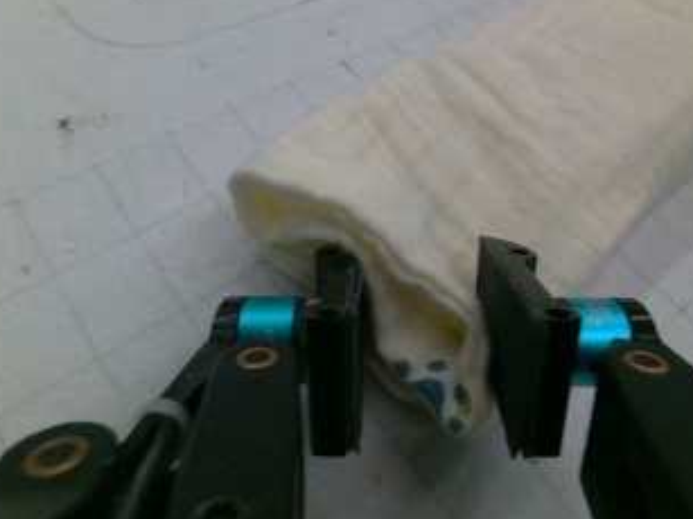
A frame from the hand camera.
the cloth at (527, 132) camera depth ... 11 cm
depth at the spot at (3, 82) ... 14 cm
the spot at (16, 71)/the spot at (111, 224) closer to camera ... the spot at (111, 224)
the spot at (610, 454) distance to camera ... 6 cm
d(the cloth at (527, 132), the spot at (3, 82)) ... 14 cm
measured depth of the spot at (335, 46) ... 16 cm
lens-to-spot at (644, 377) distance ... 6 cm
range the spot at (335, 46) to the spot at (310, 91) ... 2 cm
